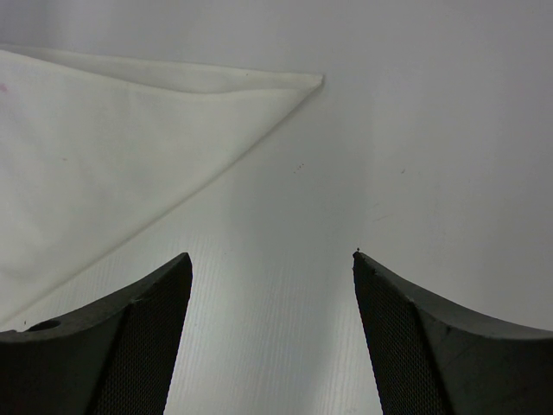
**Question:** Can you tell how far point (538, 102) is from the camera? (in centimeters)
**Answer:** 33.5 cm

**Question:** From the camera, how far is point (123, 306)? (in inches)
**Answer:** 3.4 in

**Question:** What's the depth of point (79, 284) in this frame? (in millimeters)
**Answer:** 367 mm

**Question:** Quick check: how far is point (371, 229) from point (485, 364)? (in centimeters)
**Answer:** 28.8 cm

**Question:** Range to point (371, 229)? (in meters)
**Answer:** 0.337 m

